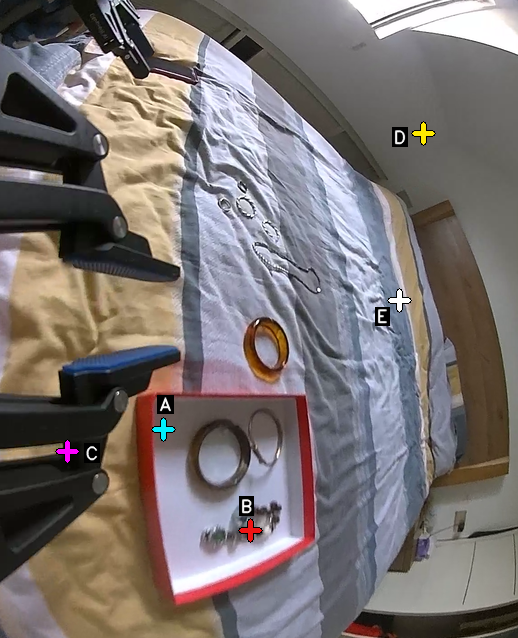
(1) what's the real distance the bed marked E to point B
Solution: 1.063 metres.
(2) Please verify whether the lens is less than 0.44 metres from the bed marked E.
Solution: No.
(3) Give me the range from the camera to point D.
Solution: 1.388 metres.
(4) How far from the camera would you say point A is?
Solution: 0.230 metres.
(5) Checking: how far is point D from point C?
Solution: 2.277 metres.
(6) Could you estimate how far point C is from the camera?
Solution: 0.060 metres.
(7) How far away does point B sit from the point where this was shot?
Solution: 0.248 metres.
